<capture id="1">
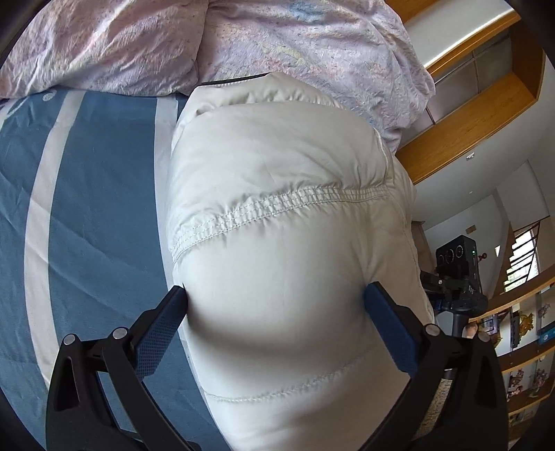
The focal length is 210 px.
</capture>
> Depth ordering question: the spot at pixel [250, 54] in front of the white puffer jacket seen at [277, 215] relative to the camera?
No.
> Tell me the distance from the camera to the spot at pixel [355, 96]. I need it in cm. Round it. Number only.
30
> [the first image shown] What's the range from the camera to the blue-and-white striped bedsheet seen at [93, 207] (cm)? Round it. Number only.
13
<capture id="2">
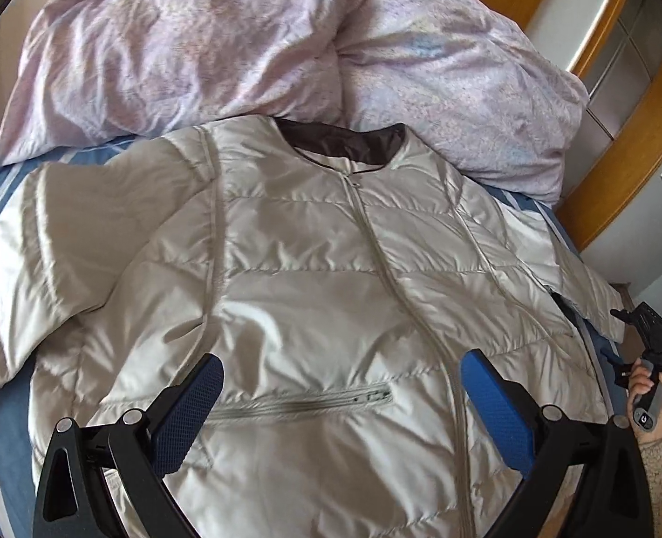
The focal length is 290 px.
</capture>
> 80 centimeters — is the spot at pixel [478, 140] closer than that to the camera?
Yes.
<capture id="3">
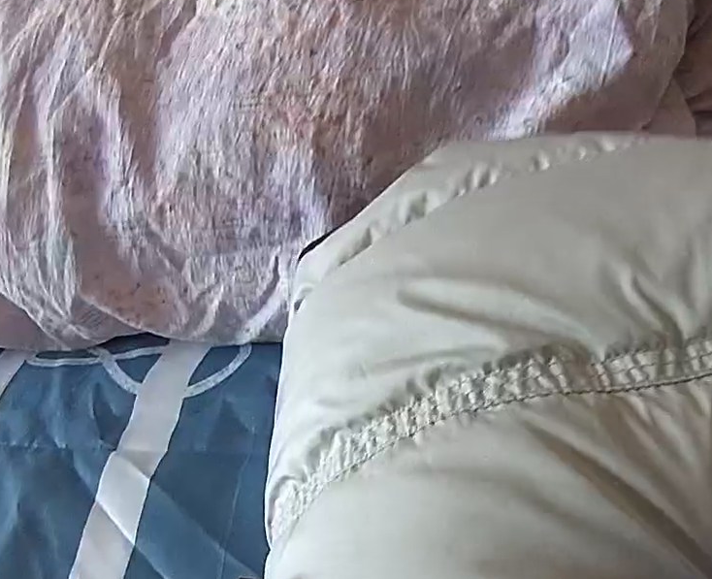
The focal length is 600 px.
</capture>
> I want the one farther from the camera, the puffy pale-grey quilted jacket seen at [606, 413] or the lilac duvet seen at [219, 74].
lilac duvet
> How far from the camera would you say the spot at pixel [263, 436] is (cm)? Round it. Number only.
27
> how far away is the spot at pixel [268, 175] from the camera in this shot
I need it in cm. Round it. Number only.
26
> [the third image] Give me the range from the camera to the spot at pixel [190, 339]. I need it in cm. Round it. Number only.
32
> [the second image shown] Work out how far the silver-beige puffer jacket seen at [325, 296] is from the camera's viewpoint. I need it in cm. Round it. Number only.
20
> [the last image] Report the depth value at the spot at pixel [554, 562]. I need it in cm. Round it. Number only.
9
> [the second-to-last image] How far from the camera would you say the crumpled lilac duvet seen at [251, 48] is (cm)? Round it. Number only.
27
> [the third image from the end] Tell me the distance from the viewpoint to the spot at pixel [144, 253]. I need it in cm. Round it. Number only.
14
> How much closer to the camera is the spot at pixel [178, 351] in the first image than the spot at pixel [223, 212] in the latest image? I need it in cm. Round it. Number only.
15
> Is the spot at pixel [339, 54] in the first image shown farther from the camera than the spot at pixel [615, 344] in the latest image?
Yes.
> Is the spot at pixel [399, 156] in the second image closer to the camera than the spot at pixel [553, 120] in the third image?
No.
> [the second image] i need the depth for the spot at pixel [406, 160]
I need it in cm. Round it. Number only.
38
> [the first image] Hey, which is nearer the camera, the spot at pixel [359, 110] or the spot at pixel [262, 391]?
spot at pixel [262, 391]
